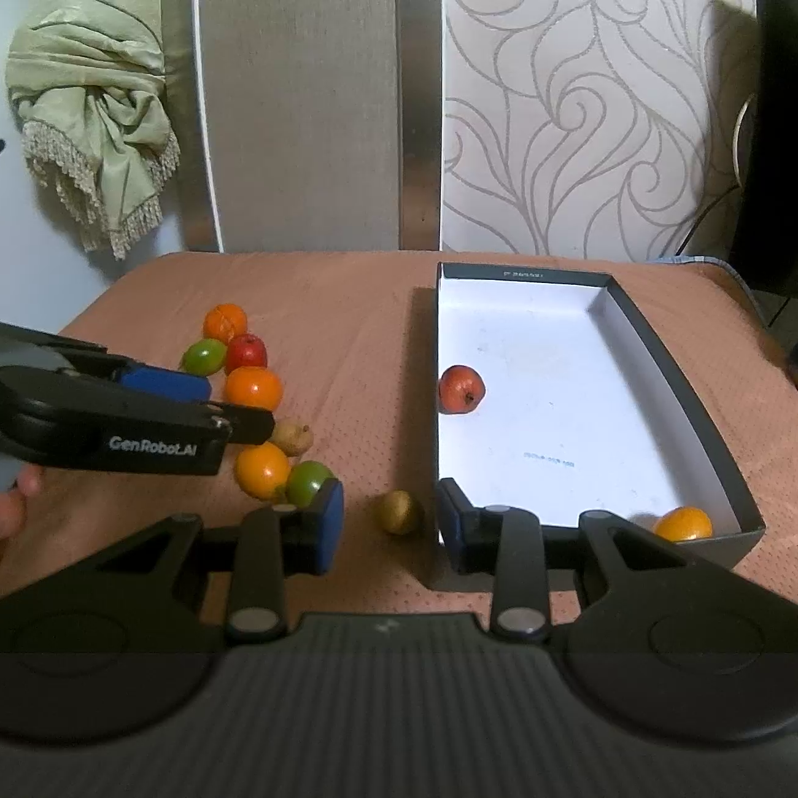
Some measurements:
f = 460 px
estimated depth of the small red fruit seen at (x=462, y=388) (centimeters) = 28.7
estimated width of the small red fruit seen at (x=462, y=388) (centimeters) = 3.1
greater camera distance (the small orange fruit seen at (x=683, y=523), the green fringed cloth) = green fringed cloth
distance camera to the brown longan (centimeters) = 21.9
